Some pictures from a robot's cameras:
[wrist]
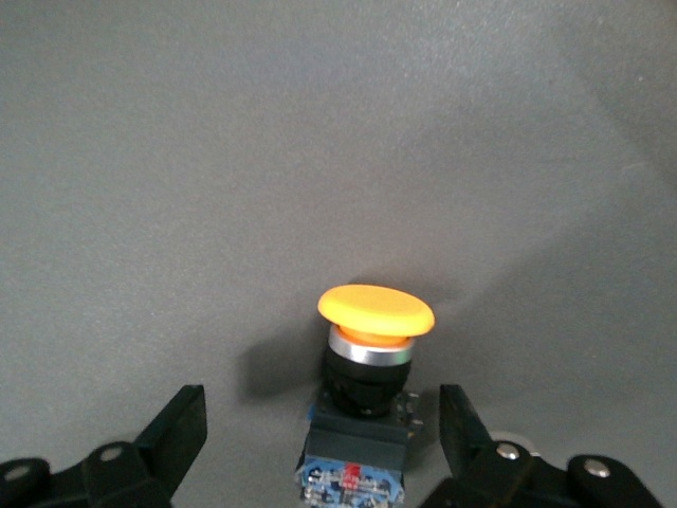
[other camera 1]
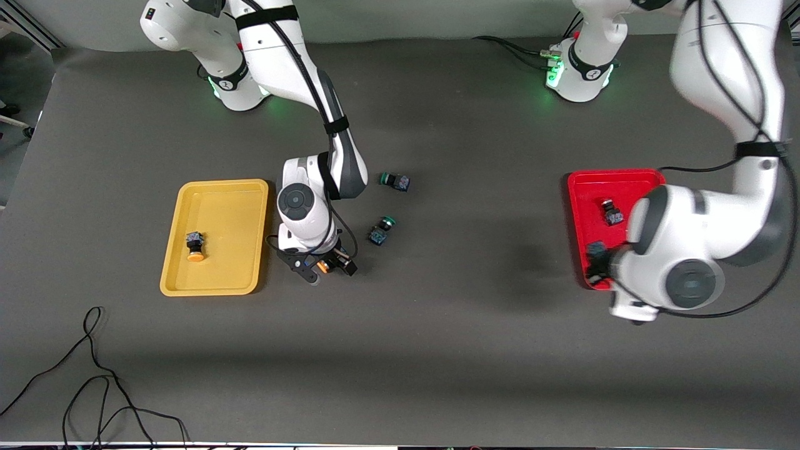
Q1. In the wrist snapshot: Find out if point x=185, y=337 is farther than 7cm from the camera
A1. yes

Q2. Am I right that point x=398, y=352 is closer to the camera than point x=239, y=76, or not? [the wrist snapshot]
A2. yes

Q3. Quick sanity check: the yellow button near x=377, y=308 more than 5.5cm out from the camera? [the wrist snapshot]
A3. yes

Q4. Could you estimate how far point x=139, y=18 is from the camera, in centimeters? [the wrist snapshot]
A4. about 15.4cm

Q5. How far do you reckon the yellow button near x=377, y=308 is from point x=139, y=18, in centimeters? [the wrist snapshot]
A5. about 14.0cm

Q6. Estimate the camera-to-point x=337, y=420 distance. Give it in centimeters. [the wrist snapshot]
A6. about 13.8cm

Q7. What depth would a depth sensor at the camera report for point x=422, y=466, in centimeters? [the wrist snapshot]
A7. about 16.6cm

